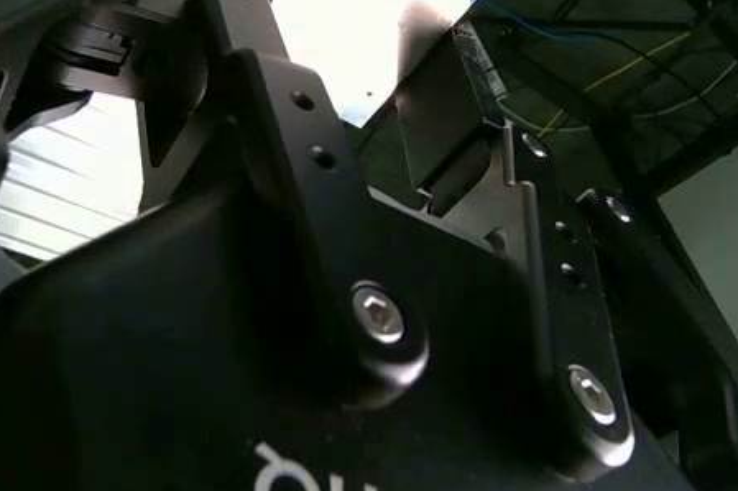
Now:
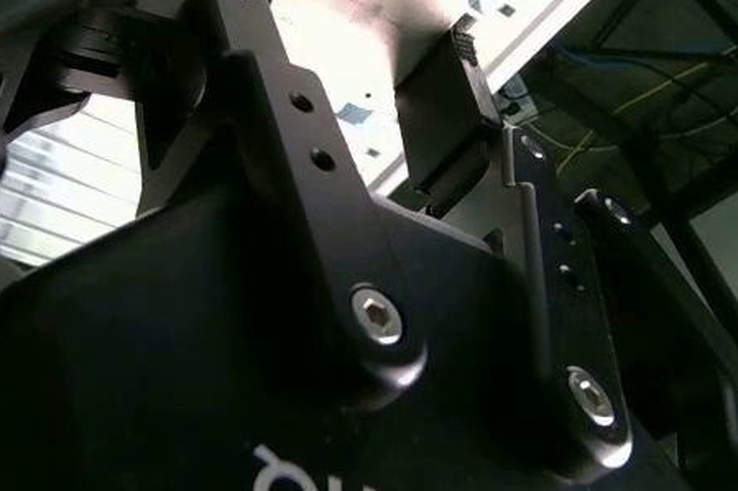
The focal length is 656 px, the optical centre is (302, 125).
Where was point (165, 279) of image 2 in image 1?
on the gripper
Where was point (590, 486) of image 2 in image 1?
on the gripper
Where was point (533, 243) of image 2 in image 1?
on the gripper
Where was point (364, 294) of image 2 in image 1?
on the gripper
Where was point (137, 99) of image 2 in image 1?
on the gripper
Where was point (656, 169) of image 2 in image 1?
[625, 149]
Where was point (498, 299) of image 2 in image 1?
on the gripper
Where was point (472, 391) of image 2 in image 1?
on the gripper
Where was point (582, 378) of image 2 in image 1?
on the gripper
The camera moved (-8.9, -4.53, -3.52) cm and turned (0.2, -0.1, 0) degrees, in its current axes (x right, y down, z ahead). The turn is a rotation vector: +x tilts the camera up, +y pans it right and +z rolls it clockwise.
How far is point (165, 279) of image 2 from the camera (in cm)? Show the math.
In image 1: it moves with the camera, so can't triangulate
Depth by eye ≈ 6.9 cm
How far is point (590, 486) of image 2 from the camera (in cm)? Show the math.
In image 1: it moves with the camera, so can't triangulate
Depth by eye ≈ 7.5 cm
